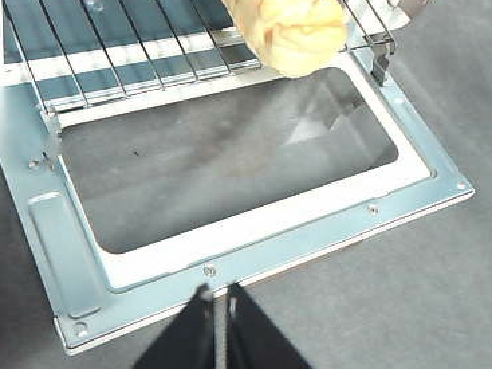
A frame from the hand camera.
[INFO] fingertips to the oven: 28.2 cm
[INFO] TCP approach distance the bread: 23.9 cm
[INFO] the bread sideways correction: 4.2 cm to the right
